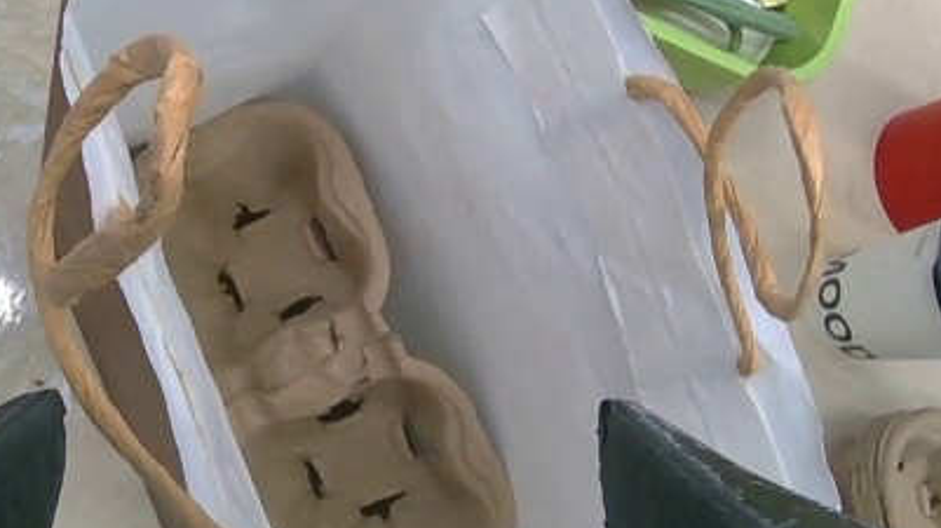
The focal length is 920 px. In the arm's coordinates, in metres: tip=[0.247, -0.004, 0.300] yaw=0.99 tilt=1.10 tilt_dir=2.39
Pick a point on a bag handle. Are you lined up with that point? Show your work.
Bag handle: pixel (721, 195)
Spot straight below the gripper: (145, 455)
Gap right in the image ≈ 0.090 m
Gap up in the image ≈ 0.049 m
Image right, in the arm's axes = (cos(yaw), sin(yaw)) = (cos(0.99), sin(0.99)) = (0.549, 0.836)
Image up, in the arm's axes = (-sin(yaw), cos(yaw)) = (-0.836, 0.549)
Move = gap right × image right + gap up × image up = 0.090 × (0.549, 0.836) + 0.049 × (-0.836, 0.549) = (0.008, 0.102) m
New position = tip + move = (0.247, -0.004) + (0.008, 0.102) = (0.255, 0.098) m
Length of the move = √(0.008² + 0.102²) = 0.102 m
Lined up (within 0.02 m)? 0.102 ≥ 0.02, so no
